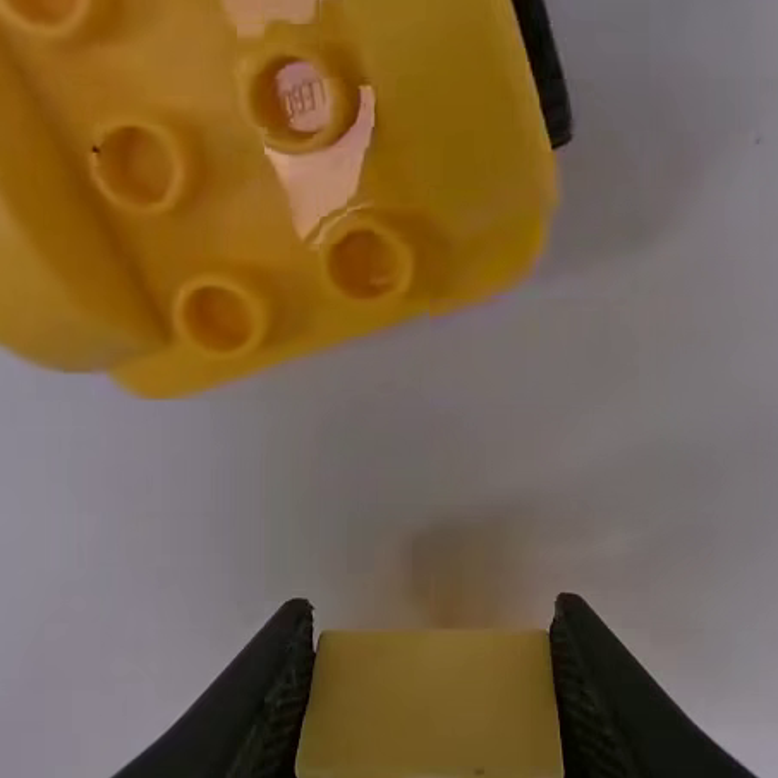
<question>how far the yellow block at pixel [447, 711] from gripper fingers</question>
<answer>14 millimeters</answer>
